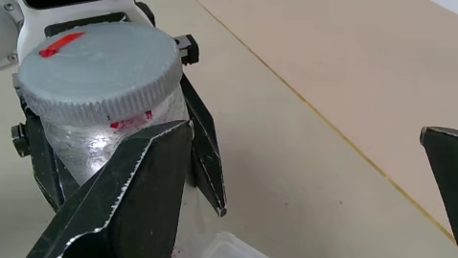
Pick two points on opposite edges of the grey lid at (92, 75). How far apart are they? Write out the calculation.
True size ~ 4.7 cm
Endpoints: (19, 91), (179, 56)
Apparent size = sqrt((179 - 19)**2 + (91 - 56)**2) = 164 px
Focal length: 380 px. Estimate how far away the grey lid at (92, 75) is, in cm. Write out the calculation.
Distance from the camera = focal length * true size / apparent size = 380 * 4.7 / 164 = 10.9 cm
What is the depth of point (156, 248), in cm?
7.4
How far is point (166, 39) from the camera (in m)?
0.130
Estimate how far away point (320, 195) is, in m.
0.334
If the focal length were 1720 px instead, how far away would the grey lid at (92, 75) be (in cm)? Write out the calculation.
Distance from the camera = focal length * true size / apparent size = 1720 * 4.7 / 164 = 49.3 cm
